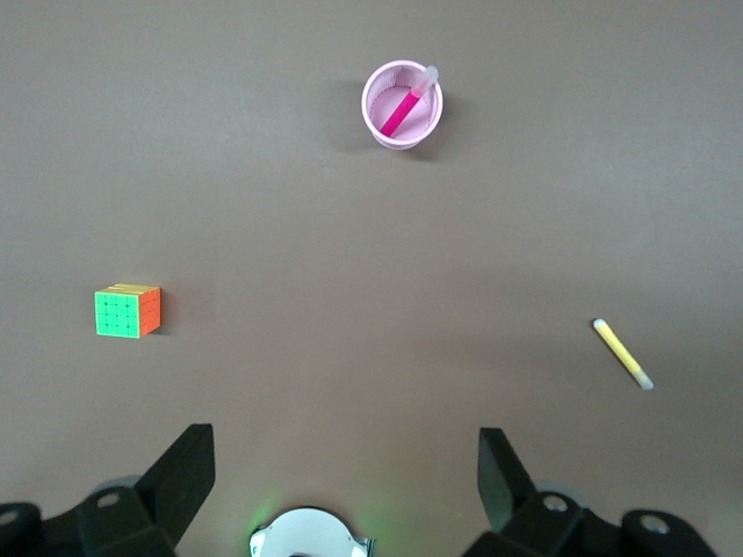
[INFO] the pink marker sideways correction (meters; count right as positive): 0.07
